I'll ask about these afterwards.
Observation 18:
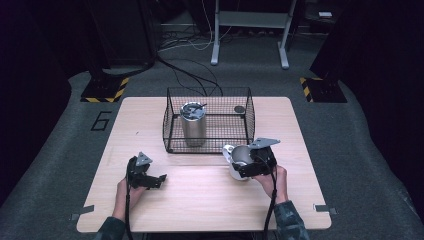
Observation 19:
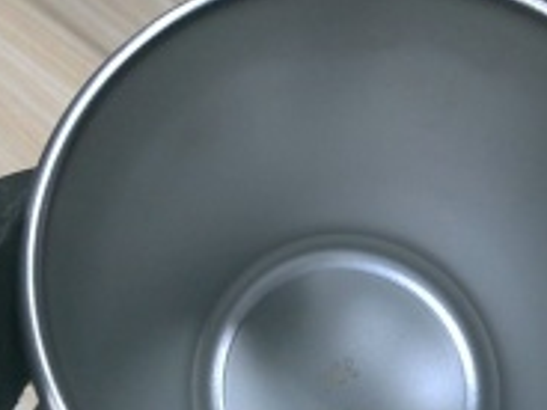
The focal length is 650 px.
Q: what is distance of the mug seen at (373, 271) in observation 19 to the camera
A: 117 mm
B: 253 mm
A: A: 117 mm
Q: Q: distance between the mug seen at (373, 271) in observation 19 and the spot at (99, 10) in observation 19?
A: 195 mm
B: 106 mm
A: A: 195 mm
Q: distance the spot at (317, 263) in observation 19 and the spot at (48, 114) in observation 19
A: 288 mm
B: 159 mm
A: B: 159 mm
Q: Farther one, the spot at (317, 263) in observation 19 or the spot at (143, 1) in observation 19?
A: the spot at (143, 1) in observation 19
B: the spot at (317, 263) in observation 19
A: A: the spot at (143, 1) in observation 19
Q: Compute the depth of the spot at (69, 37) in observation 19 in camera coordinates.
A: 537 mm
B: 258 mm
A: B: 258 mm
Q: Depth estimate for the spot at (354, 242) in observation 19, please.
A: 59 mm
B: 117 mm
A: B: 117 mm
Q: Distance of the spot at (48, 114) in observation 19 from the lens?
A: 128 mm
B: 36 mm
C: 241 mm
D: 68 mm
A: C: 241 mm
